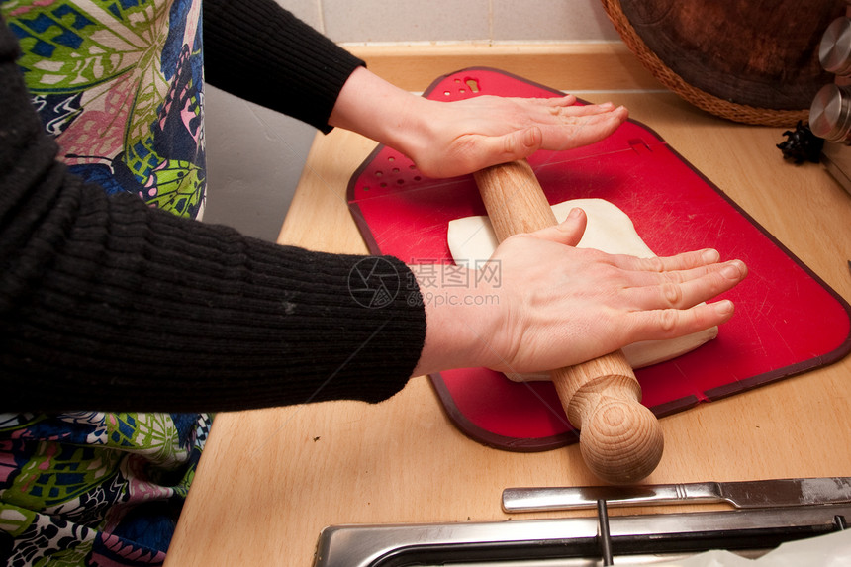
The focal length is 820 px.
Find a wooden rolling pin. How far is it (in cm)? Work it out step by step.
Pixel: (596, 379)
Endpoints: (498, 165), (637, 480)
Span in pixels = √((637 - 498)² + (480 - 165)²) = 344 px
True span ≈ 22.3 cm
Distance from the camera = focal length × true span / span in pixels = 820 × 22.3 / 344 = 53.2 cm
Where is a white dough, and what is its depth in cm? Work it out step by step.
Pixel: (596, 236)
Endpoints: (457, 219), (716, 335)
Span in pixels = √((716 - 457)² + (335 - 219)²) = 284 px
True span ≈ 23.2 cm
Distance from the camera = focal length × true span / span in pixels = 820 × 23.2 / 284 = 67.0 cm
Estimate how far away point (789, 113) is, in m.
0.783
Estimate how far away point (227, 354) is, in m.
0.467
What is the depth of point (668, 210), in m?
0.709
